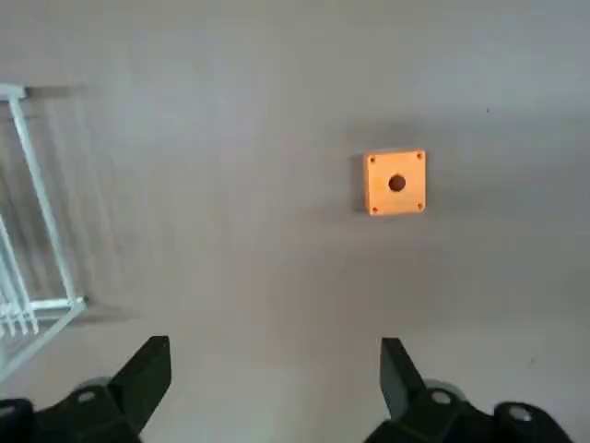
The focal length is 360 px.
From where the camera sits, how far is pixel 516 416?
3.44 inches

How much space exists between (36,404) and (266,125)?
1.949ft

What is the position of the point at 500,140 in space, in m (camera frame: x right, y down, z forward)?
(0.266, -0.112, 0.464)

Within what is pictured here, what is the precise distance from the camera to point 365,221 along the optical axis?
1.627 ft

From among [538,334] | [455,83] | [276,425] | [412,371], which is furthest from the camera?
[276,425]

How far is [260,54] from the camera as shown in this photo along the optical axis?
438mm

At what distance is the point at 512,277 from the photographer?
1.694ft

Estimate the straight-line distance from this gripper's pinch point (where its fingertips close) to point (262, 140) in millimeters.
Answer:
353

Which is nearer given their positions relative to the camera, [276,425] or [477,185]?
[477,185]

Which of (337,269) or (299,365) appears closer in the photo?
(337,269)

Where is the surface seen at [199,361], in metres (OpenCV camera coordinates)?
(-0.153, 0.212, 0.562)

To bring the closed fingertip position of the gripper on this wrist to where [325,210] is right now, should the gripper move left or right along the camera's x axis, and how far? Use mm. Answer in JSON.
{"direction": "right", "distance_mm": 48}

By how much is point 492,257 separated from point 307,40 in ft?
1.271

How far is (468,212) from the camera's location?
49.1cm

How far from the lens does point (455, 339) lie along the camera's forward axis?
21.50 inches

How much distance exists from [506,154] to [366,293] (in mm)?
267

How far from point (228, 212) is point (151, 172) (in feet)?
0.378

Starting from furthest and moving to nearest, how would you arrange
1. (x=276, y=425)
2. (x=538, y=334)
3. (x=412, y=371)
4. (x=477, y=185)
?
(x=276, y=425)
(x=538, y=334)
(x=477, y=185)
(x=412, y=371)

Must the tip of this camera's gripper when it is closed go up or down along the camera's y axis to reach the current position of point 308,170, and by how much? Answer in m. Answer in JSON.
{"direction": "up", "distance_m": 0.126}

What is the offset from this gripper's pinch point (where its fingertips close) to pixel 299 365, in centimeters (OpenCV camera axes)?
(1.2, 16.7, 40.5)

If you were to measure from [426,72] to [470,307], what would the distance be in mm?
340

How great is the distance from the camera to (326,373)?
565 millimetres

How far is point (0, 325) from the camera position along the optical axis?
533mm

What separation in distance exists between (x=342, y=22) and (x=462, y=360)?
51.5 cm

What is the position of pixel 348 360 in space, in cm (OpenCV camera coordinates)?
(8.2, 20.9, 55.8)

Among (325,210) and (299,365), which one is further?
(299,365)

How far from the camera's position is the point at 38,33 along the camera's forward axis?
1.423 feet
